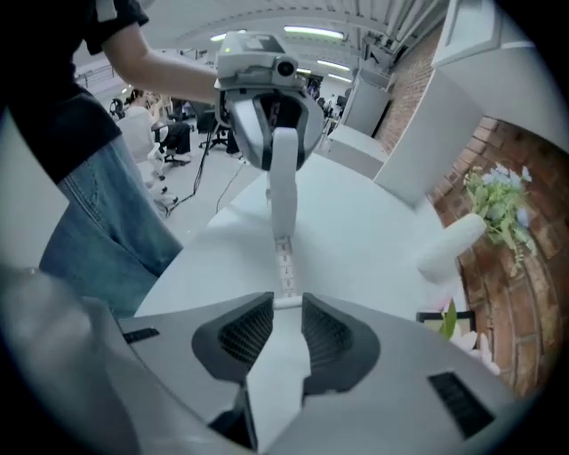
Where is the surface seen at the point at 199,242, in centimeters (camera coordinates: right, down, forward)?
(-15.4, 2.4, 21.1)

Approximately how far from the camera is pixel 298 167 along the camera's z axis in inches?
3.79

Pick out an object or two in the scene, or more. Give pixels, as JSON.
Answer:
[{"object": "tape", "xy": [284, 263]}]

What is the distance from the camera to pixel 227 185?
146.2 centimetres

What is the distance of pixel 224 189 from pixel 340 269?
1.522m

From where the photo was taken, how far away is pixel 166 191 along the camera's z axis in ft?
4.090

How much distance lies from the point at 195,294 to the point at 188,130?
2.339 m

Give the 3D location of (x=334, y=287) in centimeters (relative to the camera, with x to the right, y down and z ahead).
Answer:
(8.1, 10.2, 21.4)

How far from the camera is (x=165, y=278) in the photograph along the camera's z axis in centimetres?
16.3

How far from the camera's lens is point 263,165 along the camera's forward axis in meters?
0.091

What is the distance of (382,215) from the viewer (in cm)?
36.5

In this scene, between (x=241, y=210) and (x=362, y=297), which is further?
(x=241, y=210)

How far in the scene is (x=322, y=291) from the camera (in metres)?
0.207

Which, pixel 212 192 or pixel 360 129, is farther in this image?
pixel 360 129

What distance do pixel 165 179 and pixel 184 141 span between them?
65.1 centimetres

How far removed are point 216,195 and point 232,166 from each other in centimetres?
60.5

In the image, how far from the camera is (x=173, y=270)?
0.569 feet

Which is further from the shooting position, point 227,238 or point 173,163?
point 173,163
